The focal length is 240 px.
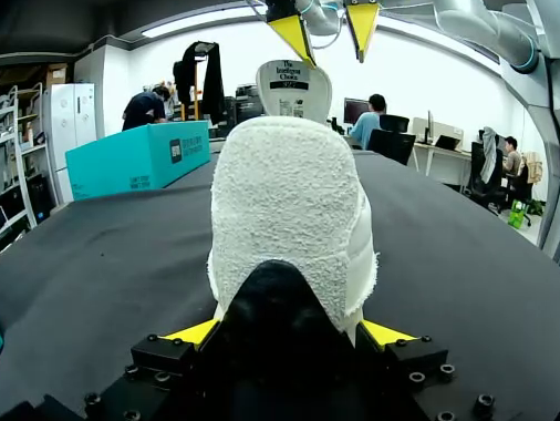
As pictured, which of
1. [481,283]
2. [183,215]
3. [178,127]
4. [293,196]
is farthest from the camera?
[178,127]

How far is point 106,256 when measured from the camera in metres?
0.205

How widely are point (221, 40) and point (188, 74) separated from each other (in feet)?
3.826

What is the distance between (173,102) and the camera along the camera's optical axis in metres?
2.947

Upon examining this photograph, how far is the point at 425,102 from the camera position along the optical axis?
273.4cm

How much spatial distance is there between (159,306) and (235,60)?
3.374 meters

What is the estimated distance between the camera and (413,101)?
9.054 ft

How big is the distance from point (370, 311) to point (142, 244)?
0.239m

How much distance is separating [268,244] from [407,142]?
89.69 inches

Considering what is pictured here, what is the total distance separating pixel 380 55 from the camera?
257.9 cm

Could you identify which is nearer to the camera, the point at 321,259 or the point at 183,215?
the point at 321,259

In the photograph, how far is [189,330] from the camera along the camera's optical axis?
0.082 meters

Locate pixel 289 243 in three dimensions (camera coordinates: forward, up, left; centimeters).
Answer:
(7.6, -1.1, -0.3)

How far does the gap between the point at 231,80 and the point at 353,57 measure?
1.689m

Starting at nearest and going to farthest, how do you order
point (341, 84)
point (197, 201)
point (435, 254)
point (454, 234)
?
point (435, 254), point (454, 234), point (197, 201), point (341, 84)

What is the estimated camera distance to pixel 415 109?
110.06 inches

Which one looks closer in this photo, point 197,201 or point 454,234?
point 454,234

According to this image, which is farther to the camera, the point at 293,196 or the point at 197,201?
the point at 197,201

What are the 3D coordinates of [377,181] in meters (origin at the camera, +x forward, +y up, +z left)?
(0.467, 0.066, -0.208)

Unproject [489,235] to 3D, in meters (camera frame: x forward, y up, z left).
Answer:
(0.233, -0.026, -0.299)

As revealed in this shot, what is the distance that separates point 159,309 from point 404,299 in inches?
7.05

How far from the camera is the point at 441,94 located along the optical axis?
2.651m

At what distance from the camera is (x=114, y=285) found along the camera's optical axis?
0.162 meters
